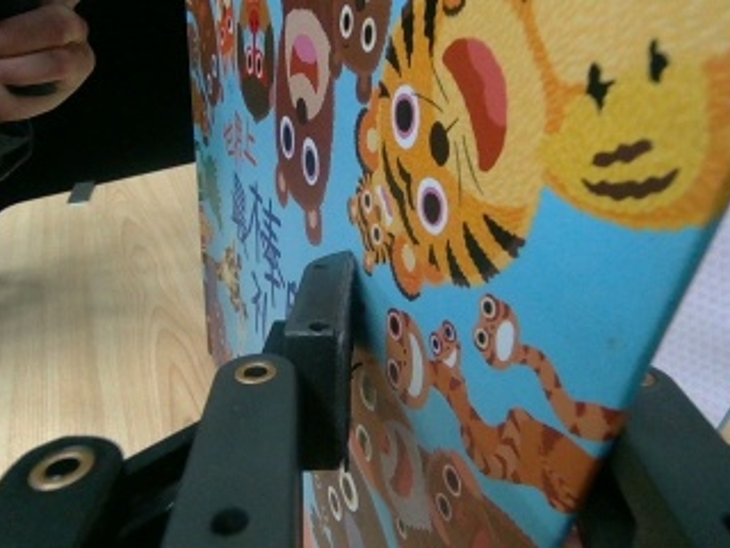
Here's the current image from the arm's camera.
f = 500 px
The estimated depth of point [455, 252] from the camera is 0.069 m.
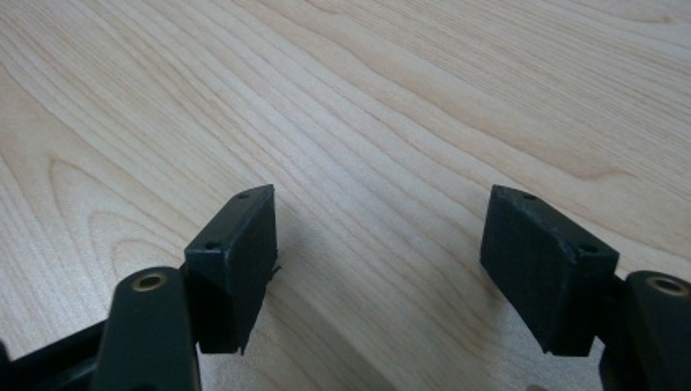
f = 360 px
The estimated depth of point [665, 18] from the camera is 0.162 m.
